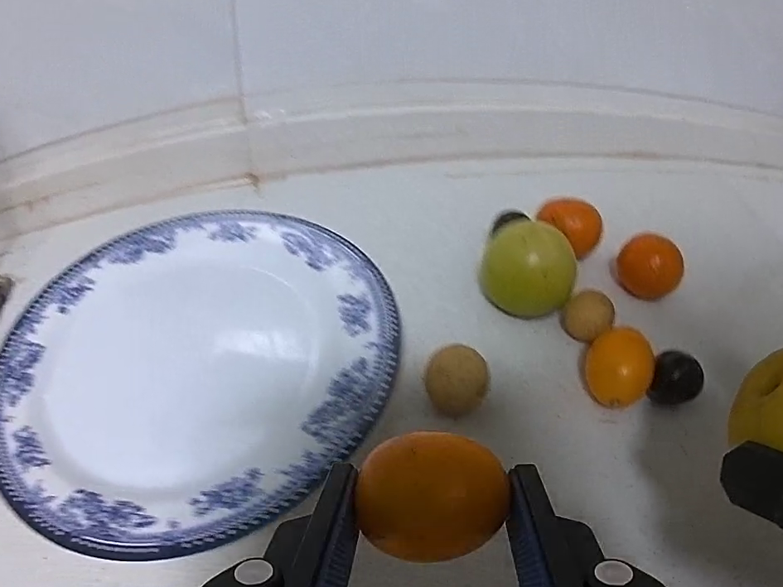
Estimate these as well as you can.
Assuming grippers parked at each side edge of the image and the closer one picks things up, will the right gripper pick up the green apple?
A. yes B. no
A
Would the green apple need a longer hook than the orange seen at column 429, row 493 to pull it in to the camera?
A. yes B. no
A
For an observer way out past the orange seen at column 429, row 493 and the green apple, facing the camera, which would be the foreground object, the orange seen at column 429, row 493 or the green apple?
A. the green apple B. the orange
A
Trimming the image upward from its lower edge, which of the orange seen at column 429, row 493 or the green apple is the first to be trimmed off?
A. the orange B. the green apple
A
